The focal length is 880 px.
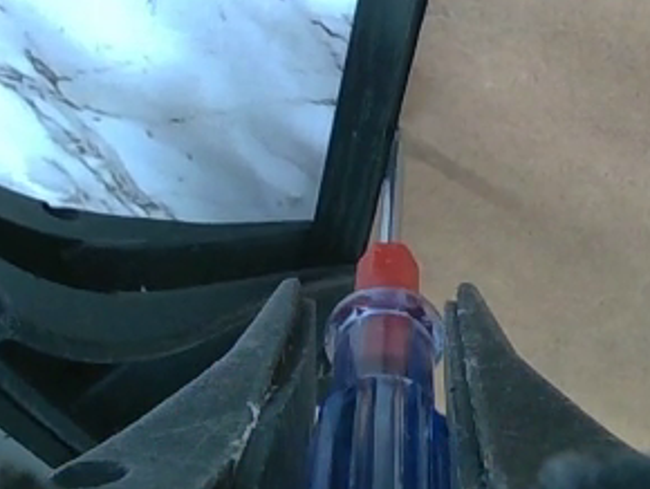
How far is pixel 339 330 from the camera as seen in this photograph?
0.129 m

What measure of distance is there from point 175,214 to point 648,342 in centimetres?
15.2

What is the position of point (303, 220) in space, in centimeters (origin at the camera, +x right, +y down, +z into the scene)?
(-0.6, -0.7, 25.4)

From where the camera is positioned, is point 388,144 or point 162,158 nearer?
point 388,144

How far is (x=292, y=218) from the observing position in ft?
0.882

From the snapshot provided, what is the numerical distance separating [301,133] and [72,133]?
85 millimetres

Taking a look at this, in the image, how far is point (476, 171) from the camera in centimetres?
22.1

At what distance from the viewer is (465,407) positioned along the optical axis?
93mm

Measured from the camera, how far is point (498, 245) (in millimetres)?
228

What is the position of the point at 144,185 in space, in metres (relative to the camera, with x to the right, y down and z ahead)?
(-0.057, -0.019, 0.289)

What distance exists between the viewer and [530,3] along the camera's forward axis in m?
0.195

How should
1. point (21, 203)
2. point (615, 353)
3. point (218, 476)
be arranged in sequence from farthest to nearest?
point (615, 353) > point (21, 203) > point (218, 476)

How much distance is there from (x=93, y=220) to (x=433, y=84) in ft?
0.289

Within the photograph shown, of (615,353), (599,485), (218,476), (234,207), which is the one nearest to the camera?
(599,485)

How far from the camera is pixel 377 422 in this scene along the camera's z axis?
114 millimetres

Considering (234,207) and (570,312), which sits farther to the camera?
(234,207)

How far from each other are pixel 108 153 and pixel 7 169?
47 millimetres

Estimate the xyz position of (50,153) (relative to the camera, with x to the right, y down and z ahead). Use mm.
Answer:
(-90, -30, 302)

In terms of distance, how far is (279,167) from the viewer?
0.858 ft

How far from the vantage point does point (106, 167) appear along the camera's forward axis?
0.293 m

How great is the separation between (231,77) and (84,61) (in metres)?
0.053

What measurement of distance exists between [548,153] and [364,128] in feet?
0.160

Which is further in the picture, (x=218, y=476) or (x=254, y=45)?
(x=254, y=45)
